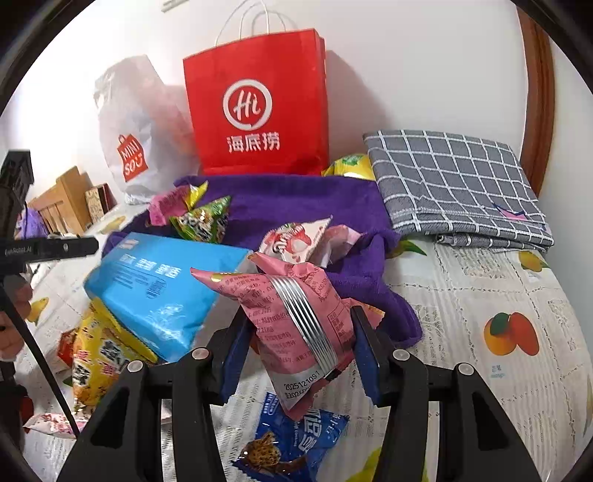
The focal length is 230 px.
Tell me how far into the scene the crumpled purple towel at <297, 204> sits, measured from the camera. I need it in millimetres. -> I'd estimate 324 mm.
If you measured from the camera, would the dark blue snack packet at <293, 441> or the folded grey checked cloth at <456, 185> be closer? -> The dark blue snack packet is closest.
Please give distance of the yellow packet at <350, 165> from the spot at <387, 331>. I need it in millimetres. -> Around 265 mm, point to point.
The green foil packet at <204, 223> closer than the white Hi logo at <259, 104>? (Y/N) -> Y.
